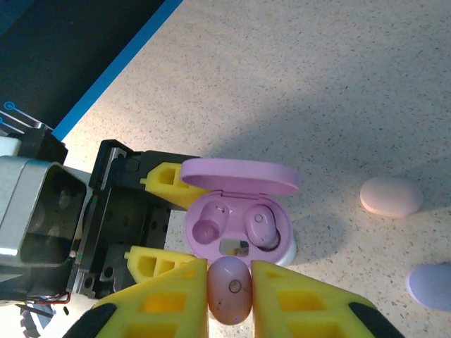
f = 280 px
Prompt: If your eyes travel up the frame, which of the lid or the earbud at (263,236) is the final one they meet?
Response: The lid

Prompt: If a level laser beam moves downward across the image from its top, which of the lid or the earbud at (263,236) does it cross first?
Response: The lid

